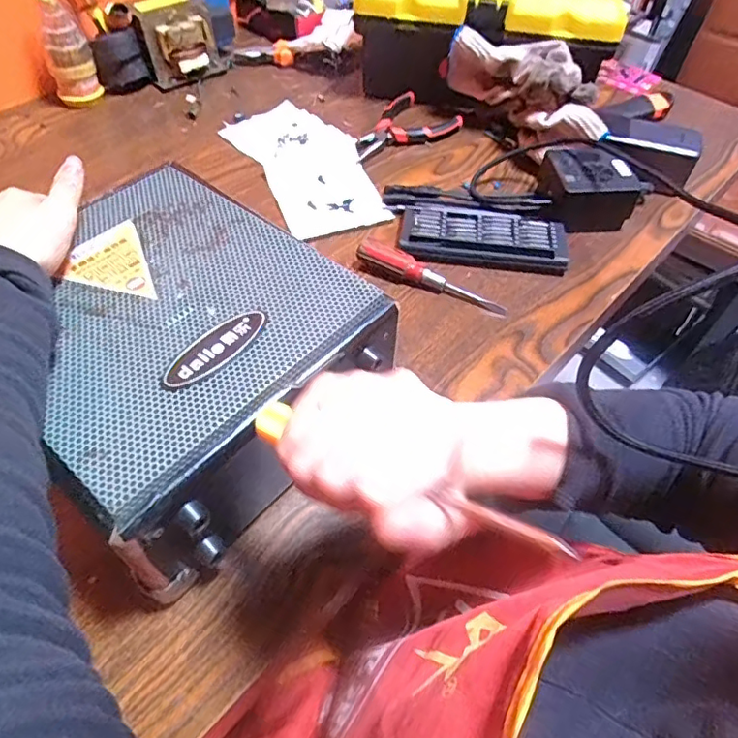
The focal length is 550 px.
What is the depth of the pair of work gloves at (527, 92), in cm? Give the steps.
Edge pixels: (446, 74), (594, 98)
Actual span parallel to the image plane ≈ 16.6 cm
Span in pixels = sqrt((594 - 446)^2 + (98 - 74)^2) = 150 px
Distance from the camera = focal length * actual span / span in pixels = 550 * 16.6 / 150 = 60.9 cm
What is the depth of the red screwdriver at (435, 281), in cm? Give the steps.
Edge pixels: (359, 245), (505, 315)
Actual span parallel to the image plane ≈ 14.5 cm
Span in pixels = sqrt((505 - 359)^2 + (315 - 245)^2) = 162 px
Distance from the camera = focal length * actual span / span in pixels = 550 * 14.5 / 162 = 49.2 cm
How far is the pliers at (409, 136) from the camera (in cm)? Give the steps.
Edge pixels: (355, 147), (462, 116)
Actual span parallel to the image plane ≈ 13.3 cm
Span in pixels = sqrt((462 - 355)^2 + (147 - 116)^2) = 111 px
Distance from the camera = focal length * actual span / span in pixels = 550 * 13.3 / 111 = 65.9 cm
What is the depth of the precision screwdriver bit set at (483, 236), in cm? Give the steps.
Edge pixels: (399, 232), (568, 250)
Actual span parallel to the image plane ≈ 16.5 cm
Span in pixels = sqrt((568 - 399)^2 + (250 - 232)^2) = 170 px
Distance from the camera = focal length * actual span / span in pixels = 550 * 16.5 / 170 = 53.4 cm
